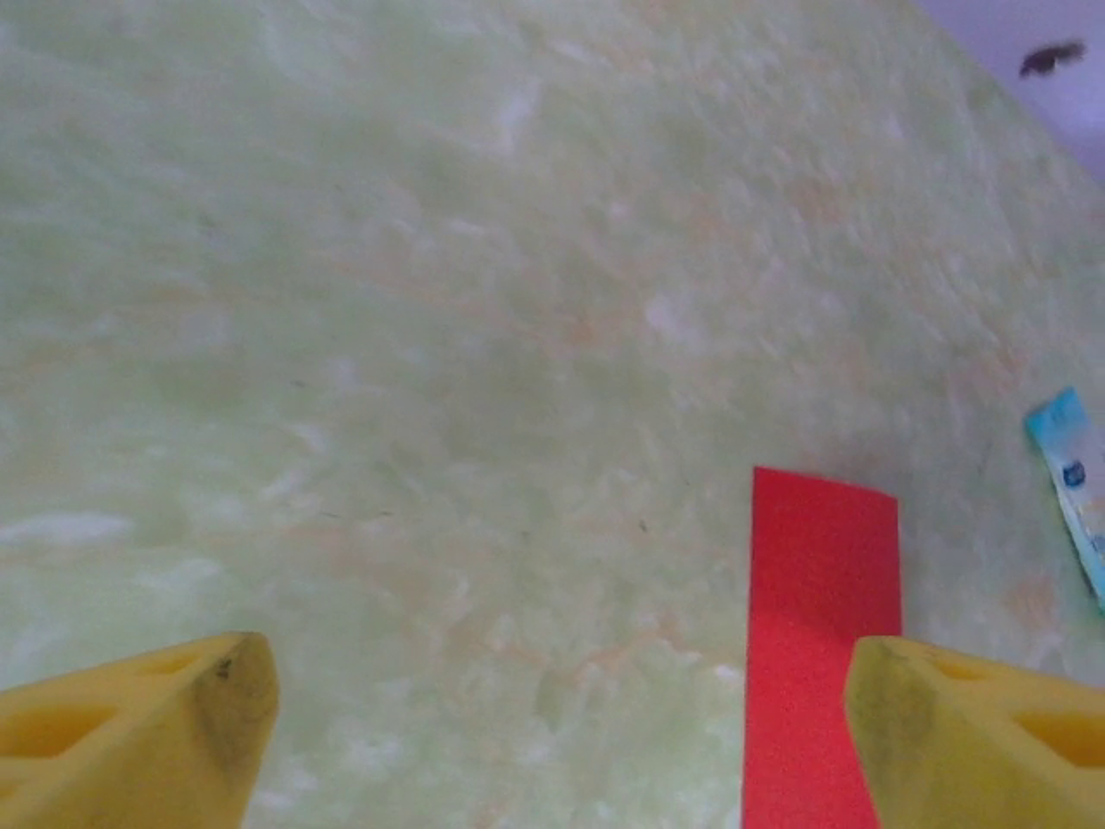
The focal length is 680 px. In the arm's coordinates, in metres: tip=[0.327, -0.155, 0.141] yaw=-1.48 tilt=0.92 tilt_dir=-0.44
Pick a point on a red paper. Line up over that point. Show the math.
Red paper: pixel (826, 577)
Where the gripper would land: (324, 599)
Offset right in the image ~ 0.229 m
Offset up in the image ~ 0.009 m
Image right, in the arm's axes = (cos(yaw), sin(yaw)) = (cos(-1.48), sin(-1.48)) = (0.091, -0.996)
Image up, in the arm's axes = (-sin(yaw), cos(yaw)) = (0.996, 0.091)
Move = offset right * image right + offset up * image up = 0.229 * (0.091, -0.996) + 0.009 * (0.996, 0.091) = (0.030, -0.227) m
Target = tip + move = (0.327, -0.155) + (0.030, -0.227) = (0.357, -0.382) m
Distance to move = sqrt(0.030**2 + (-0.227)**2) = 0.229 m
Lined up already (within 0.02 m)? 0.229 >= 0.02, so no
